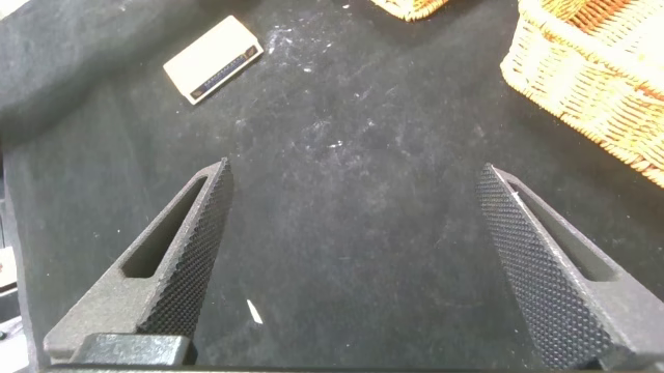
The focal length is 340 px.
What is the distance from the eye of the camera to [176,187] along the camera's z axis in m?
0.320

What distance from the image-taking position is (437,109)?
28.5 cm

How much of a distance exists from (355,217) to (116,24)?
0.465m

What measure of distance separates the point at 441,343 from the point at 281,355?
0.108 m

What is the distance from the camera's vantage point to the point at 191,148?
0.336 metres

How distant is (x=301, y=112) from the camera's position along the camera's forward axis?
1.050 ft

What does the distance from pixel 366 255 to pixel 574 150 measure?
0.168m

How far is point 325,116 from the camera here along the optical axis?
0.311m

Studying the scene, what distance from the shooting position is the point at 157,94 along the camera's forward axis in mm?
386

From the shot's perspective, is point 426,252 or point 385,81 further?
point 385,81

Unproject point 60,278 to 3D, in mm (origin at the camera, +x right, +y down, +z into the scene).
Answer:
(-251, 83, 311)

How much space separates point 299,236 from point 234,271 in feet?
0.192

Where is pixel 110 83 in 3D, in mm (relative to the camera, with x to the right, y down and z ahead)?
(-275, -134, 418)

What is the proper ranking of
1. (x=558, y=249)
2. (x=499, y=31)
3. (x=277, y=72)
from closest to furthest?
(x=558, y=249) → (x=499, y=31) → (x=277, y=72)

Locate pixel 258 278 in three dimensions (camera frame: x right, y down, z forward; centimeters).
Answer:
(-5.5, 6.8, 26.0)

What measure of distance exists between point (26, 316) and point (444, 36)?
0.466 m

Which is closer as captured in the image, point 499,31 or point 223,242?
point 223,242

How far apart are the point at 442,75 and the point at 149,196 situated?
0.971 feet

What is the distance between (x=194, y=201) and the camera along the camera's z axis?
0.365ft

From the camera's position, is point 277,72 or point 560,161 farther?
point 277,72

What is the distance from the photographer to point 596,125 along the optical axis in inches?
9.10

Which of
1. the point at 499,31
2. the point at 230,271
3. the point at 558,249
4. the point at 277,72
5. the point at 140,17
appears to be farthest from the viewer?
the point at 140,17

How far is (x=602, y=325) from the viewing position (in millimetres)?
74
